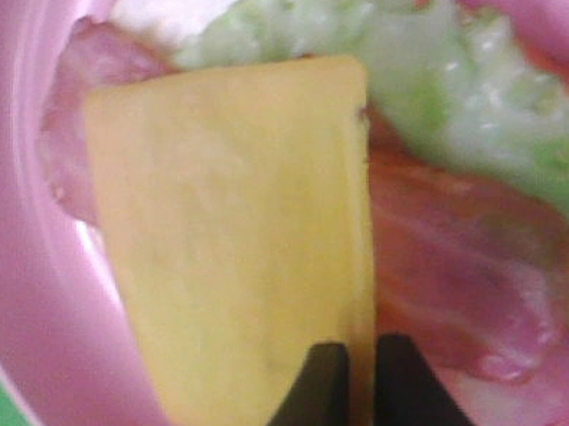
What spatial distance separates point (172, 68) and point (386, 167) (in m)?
0.05

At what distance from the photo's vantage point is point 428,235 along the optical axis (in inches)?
5.63

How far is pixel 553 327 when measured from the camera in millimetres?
143

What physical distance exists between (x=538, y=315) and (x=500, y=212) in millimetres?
23

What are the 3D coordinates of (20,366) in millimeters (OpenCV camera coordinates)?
(-72, 42, 208)

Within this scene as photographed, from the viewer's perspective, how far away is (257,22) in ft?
0.49

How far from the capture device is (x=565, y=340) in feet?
0.48

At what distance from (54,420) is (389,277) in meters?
0.11

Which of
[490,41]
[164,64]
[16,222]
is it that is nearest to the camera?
[490,41]

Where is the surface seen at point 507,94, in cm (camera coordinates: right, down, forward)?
(4.2, -2.2, 13.3)

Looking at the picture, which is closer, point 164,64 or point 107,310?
point 164,64

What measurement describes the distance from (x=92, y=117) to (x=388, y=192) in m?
0.07

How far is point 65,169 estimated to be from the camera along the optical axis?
7.28 inches

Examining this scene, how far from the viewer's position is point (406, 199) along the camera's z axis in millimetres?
142

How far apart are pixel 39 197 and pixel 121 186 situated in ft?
0.17

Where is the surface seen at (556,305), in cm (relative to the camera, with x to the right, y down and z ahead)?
(5.5, 1.9, 14.1)

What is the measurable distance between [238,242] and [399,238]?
0.110 feet

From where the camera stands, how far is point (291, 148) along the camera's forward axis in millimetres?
136

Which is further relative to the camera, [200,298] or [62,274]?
[62,274]

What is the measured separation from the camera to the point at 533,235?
5.40 inches

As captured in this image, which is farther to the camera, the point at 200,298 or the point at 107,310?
the point at 107,310

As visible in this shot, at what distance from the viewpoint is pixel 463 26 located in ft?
0.44

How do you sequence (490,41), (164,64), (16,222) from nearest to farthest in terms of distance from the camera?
(490,41), (164,64), (16,222)
